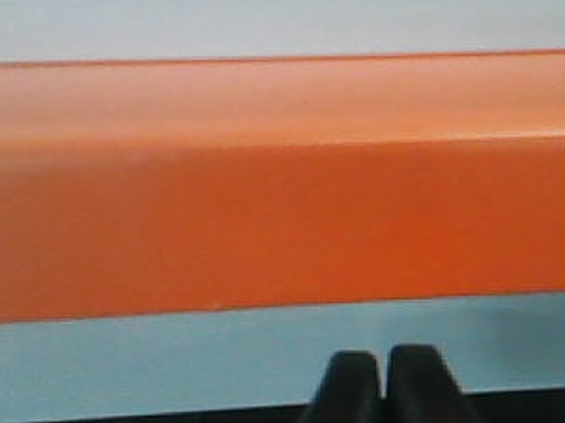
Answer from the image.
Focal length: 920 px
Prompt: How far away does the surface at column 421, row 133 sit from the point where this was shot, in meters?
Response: Approx. 0.114m

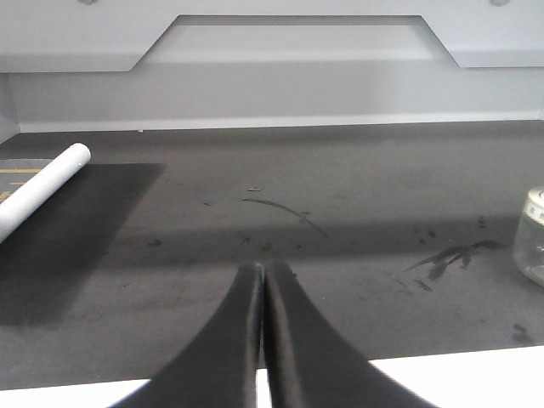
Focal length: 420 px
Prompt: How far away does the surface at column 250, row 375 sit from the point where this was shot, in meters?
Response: Approx. 0.067m

